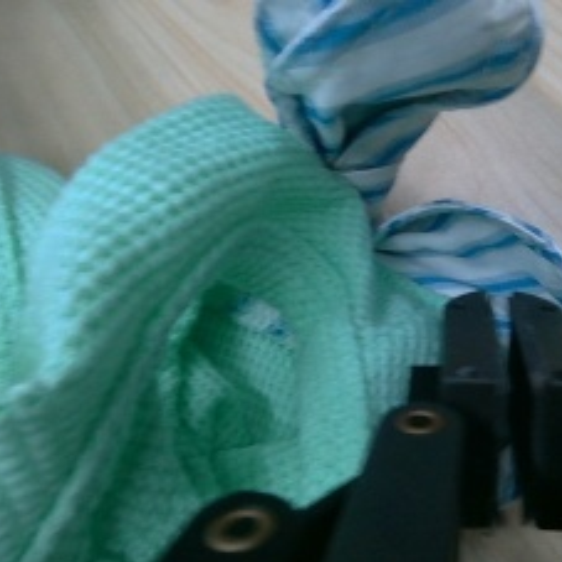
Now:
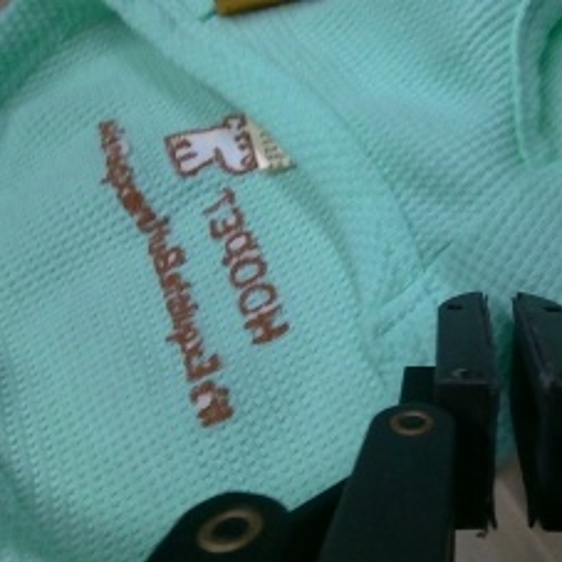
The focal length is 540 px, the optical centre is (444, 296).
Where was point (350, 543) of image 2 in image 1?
on the gripper
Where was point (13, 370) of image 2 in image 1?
out of view
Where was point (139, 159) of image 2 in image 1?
out of view
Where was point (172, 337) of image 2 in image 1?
out of view
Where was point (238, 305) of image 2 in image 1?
out of view
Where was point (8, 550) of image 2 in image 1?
out of view
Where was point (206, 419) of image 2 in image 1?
out of view
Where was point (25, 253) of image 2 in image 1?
out of view
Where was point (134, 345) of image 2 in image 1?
out of view
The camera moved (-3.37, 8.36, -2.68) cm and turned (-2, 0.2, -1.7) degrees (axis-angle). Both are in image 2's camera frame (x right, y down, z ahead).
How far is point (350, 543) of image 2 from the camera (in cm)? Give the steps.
In image 1: it moves with the camera, so can't triangulate
Depth ~ 5.1 cm
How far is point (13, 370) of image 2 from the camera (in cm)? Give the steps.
In image 1: out of view, so can't triangulate
Depth ~ 11.1 cm
